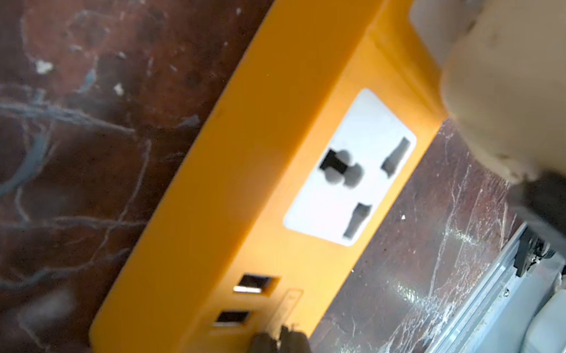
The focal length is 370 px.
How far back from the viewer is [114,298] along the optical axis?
97 millimetres

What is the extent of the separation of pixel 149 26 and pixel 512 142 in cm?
7.8

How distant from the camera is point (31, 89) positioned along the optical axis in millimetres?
74

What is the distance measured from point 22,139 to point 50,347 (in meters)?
0.054

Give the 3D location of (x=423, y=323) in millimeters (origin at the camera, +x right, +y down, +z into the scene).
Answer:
(112, 108, 308)

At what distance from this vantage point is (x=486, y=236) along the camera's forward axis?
34.6 cm

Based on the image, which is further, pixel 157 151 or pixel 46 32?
pixel 157 151

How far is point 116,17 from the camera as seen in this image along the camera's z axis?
7.9cm

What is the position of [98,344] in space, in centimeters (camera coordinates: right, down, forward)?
(-4.7, 4.0, 9.8)

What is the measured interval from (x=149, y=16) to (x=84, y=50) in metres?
0.016

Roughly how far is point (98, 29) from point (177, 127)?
3.0 cm

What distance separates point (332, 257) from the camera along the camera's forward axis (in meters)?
0.098

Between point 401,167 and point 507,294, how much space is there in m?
0.477

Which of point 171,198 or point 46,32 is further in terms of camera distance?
point 171,198

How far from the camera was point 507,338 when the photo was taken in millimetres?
633

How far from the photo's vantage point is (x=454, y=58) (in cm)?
6.4

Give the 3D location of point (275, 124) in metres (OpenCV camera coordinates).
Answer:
(-0.002, -0.011, 0.078)

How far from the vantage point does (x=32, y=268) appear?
3.47 inches

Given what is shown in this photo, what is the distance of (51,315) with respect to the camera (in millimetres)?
96

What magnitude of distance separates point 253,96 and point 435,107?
4.6 cm

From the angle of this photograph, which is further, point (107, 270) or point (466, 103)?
point (107, 270)
